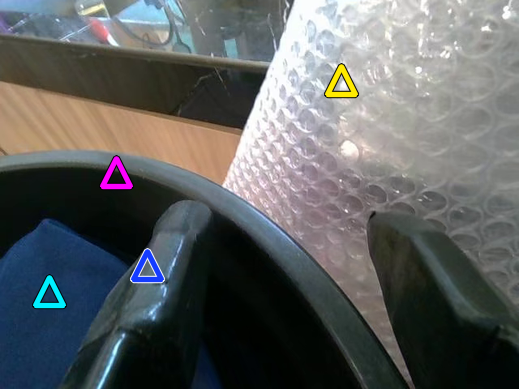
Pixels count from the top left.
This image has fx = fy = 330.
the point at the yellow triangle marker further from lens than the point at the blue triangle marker yes
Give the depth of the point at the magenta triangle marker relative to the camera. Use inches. 4.7
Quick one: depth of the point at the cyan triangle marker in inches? 4.7
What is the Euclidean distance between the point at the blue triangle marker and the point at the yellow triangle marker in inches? 3.2
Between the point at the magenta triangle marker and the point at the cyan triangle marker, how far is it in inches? 2.0
